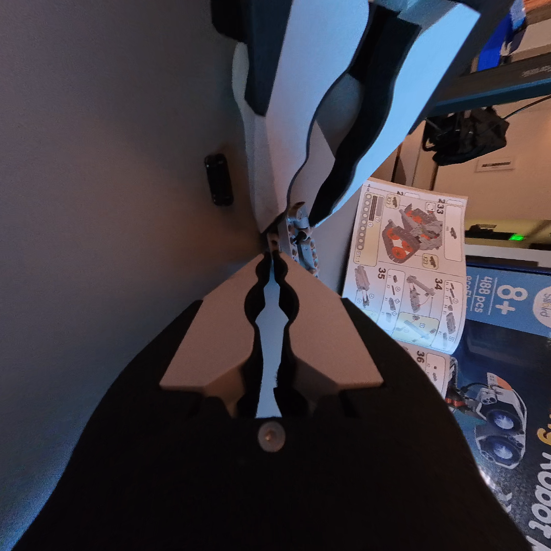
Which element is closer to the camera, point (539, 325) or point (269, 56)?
point (269, 56)

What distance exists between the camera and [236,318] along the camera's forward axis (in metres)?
0.087

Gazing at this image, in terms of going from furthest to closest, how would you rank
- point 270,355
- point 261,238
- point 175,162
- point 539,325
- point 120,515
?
point 539,325, point 270,355, point 261,238, point 175,162, point 120,515

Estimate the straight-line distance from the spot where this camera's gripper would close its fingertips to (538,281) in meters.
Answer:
0.269

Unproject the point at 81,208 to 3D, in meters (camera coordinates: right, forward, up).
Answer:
(-0.064, 0.077, 0.022)

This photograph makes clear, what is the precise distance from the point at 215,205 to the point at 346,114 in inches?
3.08

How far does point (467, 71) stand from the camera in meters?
1.446

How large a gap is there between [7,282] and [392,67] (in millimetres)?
142

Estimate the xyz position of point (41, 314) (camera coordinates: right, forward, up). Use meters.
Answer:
(-0.074, 0.073, -0.013)

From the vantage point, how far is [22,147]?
64 mm

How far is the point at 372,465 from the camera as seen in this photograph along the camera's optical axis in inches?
1.80

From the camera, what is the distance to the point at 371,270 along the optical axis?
0.846ft

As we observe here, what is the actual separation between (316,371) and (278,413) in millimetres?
173

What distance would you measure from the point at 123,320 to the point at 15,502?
0.064 meters

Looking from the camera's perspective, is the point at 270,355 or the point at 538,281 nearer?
the point at 270,355

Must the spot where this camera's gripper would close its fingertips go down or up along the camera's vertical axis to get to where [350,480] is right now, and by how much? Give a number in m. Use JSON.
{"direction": "down", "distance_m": 0.052}

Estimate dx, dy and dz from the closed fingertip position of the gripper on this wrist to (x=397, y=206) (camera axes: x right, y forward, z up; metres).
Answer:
(0.146, 0.122, 0.069)

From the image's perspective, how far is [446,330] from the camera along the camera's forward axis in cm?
24.1

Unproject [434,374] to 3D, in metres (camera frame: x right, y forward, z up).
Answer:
(0.170, 0.248, -0.106)

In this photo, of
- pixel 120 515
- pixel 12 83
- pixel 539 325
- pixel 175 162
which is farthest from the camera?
pixel 539 325

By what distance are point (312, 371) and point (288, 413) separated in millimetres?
168

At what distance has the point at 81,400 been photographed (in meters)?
0.086

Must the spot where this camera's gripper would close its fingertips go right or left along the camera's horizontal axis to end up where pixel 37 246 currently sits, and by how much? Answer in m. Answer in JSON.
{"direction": "left", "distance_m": 0.071}

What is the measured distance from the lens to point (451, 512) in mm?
40

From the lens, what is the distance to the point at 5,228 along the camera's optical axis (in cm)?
6.4

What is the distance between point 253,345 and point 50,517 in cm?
5.2
